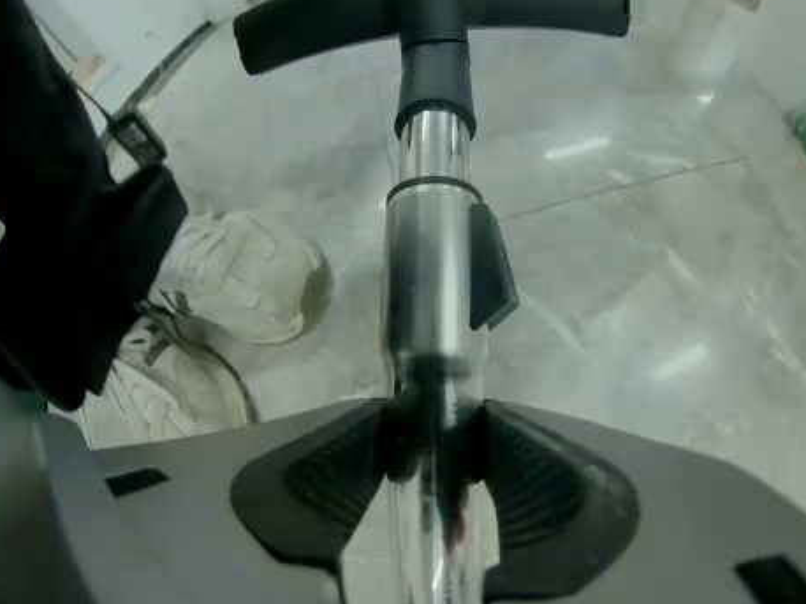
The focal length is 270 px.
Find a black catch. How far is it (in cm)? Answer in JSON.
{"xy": [488, 265], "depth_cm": 10.6}
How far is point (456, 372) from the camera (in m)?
0.098
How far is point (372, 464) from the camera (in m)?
0.095
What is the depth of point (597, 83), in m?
0.274
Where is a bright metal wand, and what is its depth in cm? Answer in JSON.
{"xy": [432, 224], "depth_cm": 10.5}
